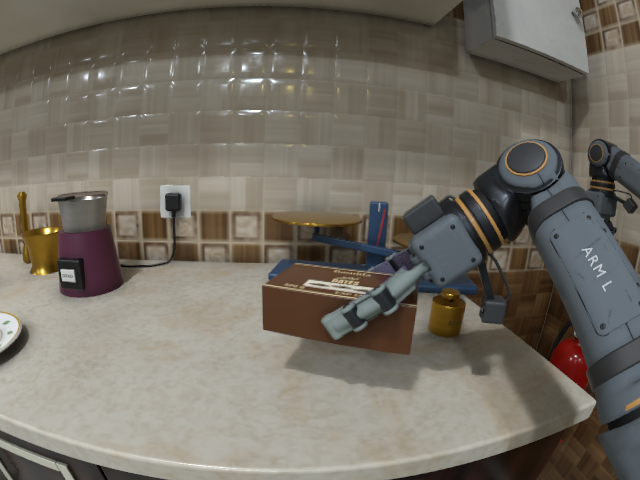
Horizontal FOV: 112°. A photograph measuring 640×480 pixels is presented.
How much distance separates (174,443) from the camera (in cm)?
23.3

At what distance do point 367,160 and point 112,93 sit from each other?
681 millimetres

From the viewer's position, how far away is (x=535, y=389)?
1.011ft

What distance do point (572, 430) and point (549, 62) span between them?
1.124m

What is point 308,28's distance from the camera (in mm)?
685

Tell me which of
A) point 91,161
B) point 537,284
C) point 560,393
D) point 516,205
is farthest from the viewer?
point 537,284

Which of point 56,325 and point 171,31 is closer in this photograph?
point 56,325

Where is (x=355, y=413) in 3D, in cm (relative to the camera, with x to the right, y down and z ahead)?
(3.6, 17.4, 29.6)

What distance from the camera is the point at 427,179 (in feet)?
2.621

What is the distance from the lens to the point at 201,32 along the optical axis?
25.91 inches

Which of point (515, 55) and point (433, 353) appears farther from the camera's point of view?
point (515, 55)

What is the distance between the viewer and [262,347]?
0.416m

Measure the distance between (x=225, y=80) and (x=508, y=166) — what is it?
26.42 inches

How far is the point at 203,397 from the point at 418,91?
2.607ft

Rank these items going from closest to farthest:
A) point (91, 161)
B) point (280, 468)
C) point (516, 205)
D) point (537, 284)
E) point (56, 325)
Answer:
point (280, 468) < point (516, 205) < point (56, 325) < point (91, 161) < point (537, 284)

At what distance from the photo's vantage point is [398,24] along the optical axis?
0.702 metres

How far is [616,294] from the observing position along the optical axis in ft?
0.488

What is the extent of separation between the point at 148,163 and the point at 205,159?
0.494 feet

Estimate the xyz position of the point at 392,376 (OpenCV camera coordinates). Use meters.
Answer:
(0.086, 0.162, 0.360)

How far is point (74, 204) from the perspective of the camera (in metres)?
0.483

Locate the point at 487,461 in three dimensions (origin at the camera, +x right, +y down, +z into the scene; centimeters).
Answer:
(19.5, 25.8, 28.5)

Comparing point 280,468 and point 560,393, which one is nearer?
point 280,468

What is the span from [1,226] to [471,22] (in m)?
1.514
